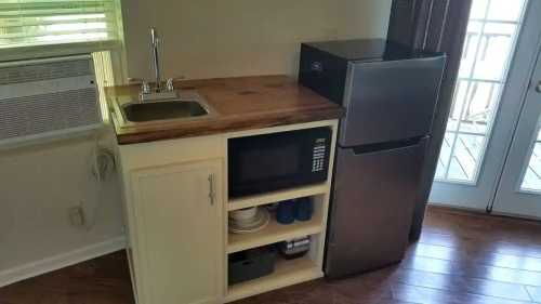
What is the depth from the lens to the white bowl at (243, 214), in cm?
203.9
